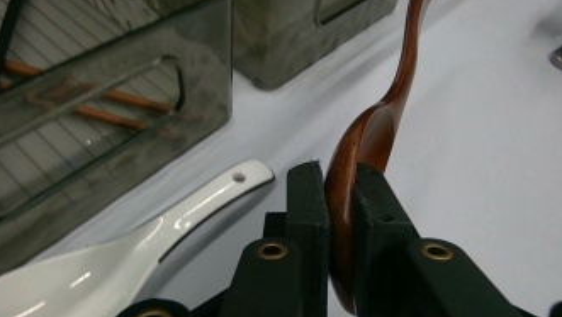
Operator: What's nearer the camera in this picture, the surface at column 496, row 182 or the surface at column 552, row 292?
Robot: The surface at column 552, row 292, it seems.
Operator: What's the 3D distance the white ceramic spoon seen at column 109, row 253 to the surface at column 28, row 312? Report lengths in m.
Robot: They're about 0.034 meters apart.
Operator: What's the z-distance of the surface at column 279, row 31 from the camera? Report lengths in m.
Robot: Roughly 0.191 meters.
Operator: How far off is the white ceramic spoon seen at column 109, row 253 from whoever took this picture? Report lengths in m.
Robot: That's 0.147 meters.
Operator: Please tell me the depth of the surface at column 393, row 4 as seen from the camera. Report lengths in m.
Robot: The depth is 0.284 meters.
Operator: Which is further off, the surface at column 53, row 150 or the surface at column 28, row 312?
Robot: Looks like the surface at column 53, row 150.
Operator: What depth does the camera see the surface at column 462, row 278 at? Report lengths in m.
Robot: The surface at column 462, row 278 sits about 0.060 meters away.
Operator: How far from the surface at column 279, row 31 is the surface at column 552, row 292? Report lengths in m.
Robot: Looks like 0.186 meters.
